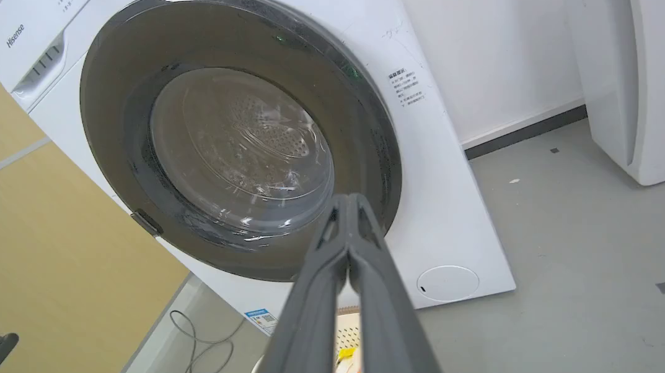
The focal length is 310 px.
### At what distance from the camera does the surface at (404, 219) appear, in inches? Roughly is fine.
I'd say 20 in.

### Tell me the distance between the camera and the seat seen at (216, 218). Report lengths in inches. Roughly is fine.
No seat in view, so I can't say.

